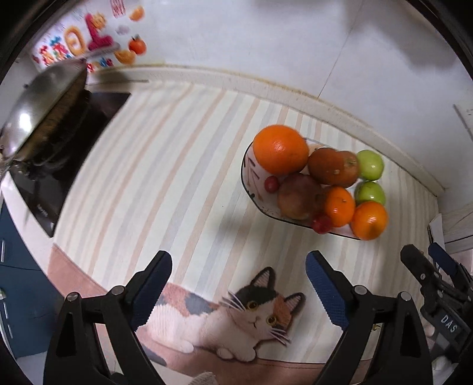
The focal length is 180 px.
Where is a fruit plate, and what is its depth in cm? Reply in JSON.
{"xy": [253, 174], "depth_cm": 27.0}
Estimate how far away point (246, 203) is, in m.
0.272
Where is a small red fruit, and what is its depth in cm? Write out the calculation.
Location: (322, 225)
Opposite edges: (322, 213), (322, 234)
Apparent size = 234 - 213 = 21 px
Actual size ≈ 2.7 cm
Depth = focal length · actual size / apparent size = 180 · 2.7 / 21 = 23.1 cm
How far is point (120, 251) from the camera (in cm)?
23.6
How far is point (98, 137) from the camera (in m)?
0.297
